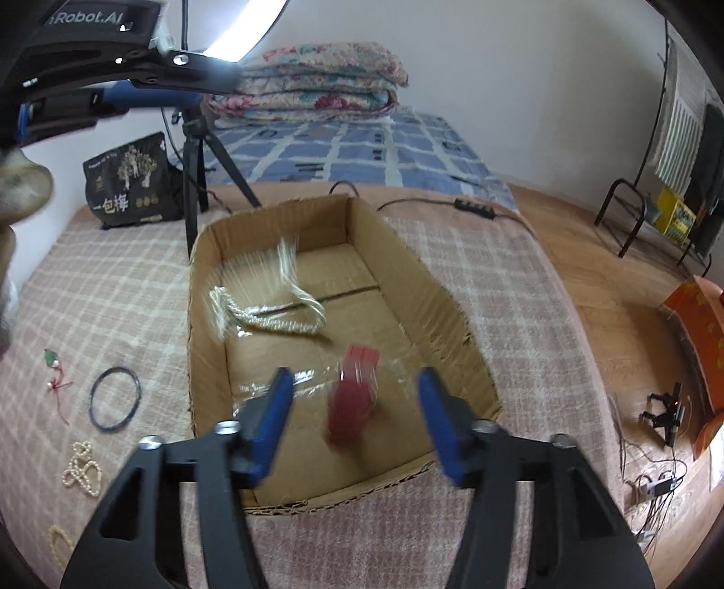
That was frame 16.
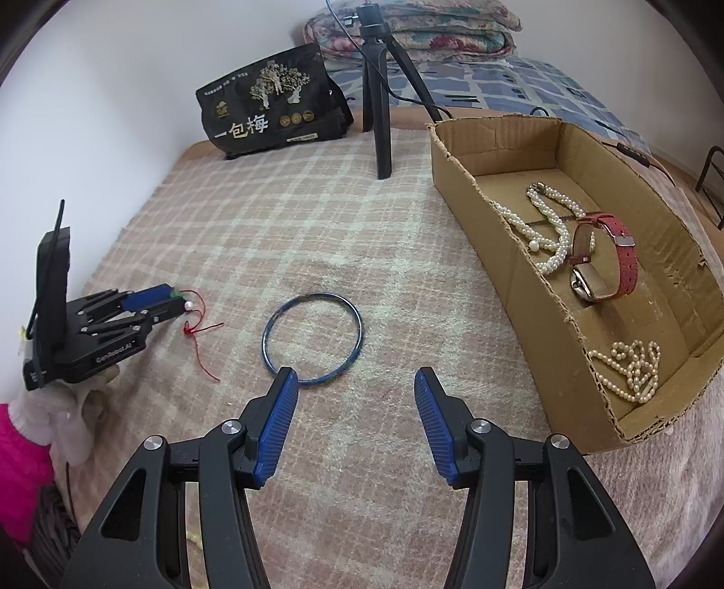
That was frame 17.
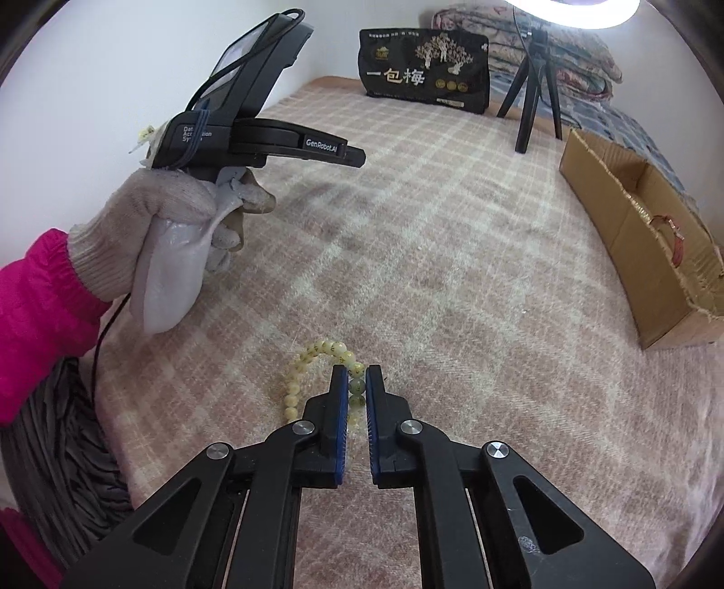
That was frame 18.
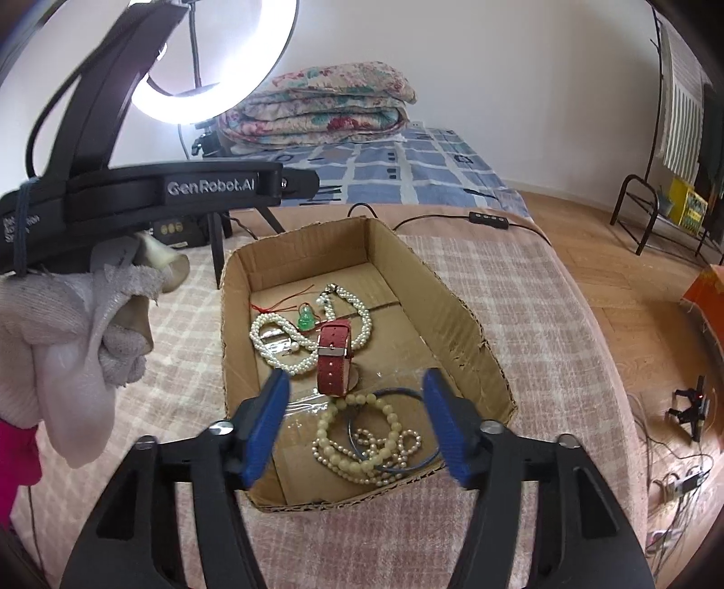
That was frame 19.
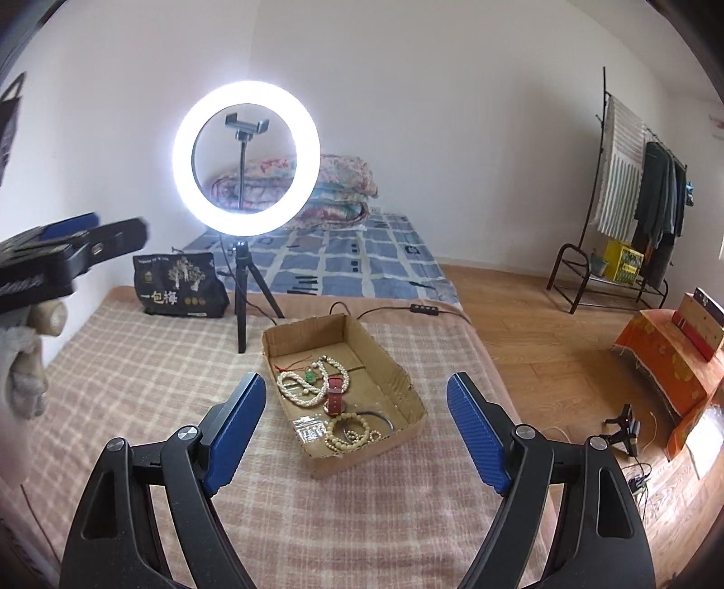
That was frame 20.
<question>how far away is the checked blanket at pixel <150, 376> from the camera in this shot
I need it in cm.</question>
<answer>39.0cm or so.</answer>
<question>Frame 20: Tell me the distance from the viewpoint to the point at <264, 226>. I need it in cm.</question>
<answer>Around 43.2cm.</answer>
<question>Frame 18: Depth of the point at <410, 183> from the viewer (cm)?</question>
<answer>That's 24.8cm.</answer>
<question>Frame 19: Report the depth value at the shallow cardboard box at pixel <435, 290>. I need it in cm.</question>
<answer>Somewhere near 22.7cm.</answer>
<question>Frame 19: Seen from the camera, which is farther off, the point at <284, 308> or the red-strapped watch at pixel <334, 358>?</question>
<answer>I think the point at <284, 308>.</answer>
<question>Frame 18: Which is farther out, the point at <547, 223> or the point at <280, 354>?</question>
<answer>My answer is the point at <547, 223>.</answer>
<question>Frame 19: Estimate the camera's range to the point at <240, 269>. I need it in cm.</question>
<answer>Approximately 28.6cm.</answer>
